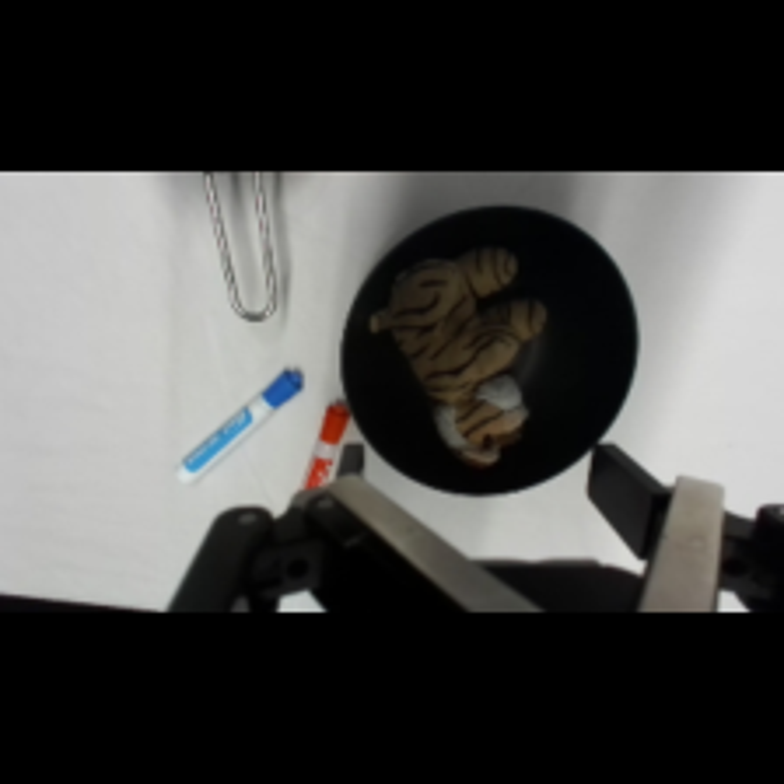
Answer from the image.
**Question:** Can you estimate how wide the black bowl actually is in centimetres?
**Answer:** 17.7 centimetres

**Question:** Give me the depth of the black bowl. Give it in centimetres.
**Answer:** 29.2 centimetres

